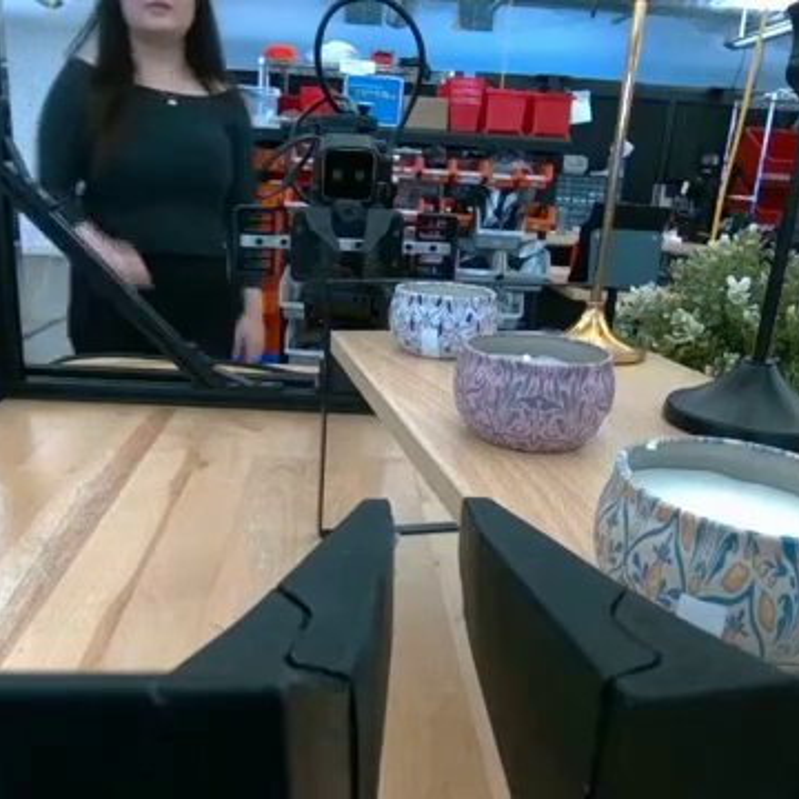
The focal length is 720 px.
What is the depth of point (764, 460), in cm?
17.9
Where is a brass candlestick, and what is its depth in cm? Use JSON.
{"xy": [629, 354], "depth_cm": 42.6}
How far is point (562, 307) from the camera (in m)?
2.338
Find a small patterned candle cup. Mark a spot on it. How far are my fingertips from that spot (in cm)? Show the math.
Where the fingertips would meet: at (420, 524), depth ≈ 10.9 cm
Small patterned candle cup: at (535, 380), depth ≈ 26.7 cm
Forward = object depth - fingertip depth = 26.7 - 10.9 = 15.8 cm
Right of the fingertips ≈ 5.8 cm
Down from the fingertips ≈ -2.7 cm
Distance = √(forward² + right² + down²) = √(15.8² + 5.8² + (-2.7)²) = 17.0 cm
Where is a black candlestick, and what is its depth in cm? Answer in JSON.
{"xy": [746, 407], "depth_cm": 30.3}
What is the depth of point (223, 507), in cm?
54.7
